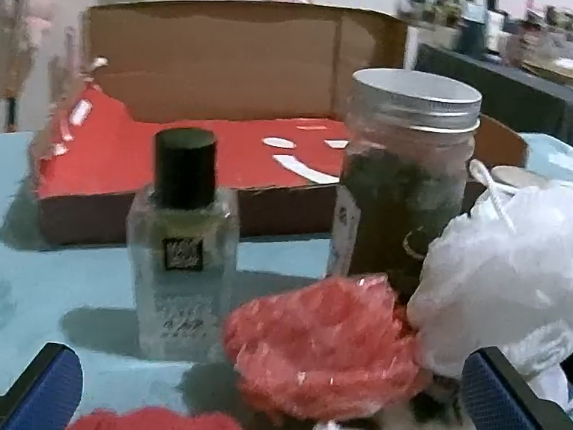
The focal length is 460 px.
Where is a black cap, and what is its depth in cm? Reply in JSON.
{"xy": [183, 150], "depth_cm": 16.0}
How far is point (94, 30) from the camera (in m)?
0.439
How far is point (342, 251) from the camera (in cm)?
20.5
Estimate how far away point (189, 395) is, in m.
0.185
